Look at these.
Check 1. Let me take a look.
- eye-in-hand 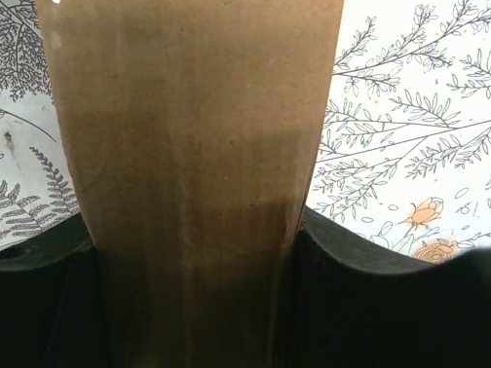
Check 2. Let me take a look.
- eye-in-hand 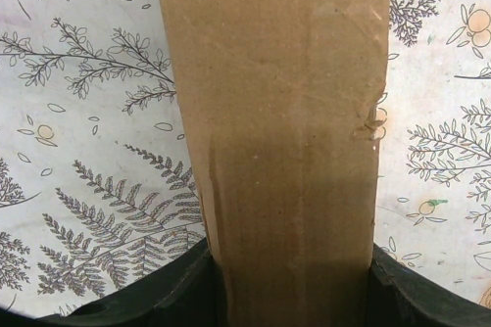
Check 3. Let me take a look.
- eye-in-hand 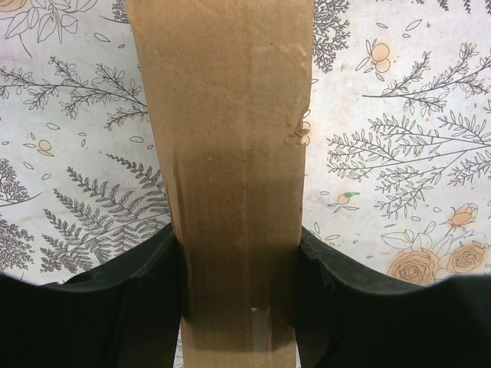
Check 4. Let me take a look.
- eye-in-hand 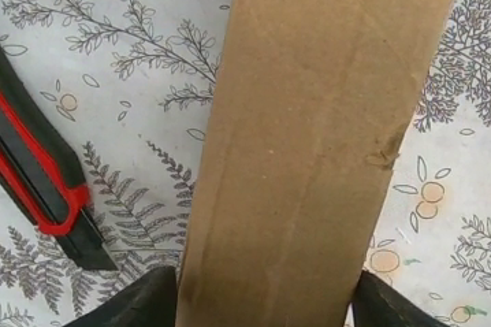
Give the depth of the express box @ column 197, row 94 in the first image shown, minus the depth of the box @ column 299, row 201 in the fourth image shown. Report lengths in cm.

-5 centimeters

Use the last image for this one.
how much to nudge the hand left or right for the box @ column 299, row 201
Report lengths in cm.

right: 1 centimeter

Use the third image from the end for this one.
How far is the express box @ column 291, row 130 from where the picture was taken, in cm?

approximately 10 centimeters

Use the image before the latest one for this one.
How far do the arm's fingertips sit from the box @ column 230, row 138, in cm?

approximately 6 centimeters

